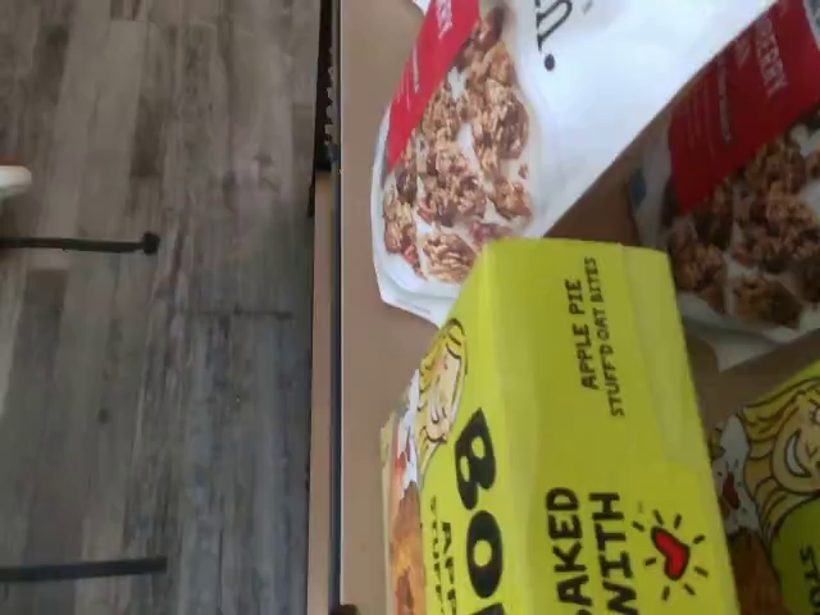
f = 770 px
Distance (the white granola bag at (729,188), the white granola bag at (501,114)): 4.9 inches
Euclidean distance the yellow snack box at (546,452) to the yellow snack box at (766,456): 4.8 inches
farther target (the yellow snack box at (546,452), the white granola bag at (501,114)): the white granola bag
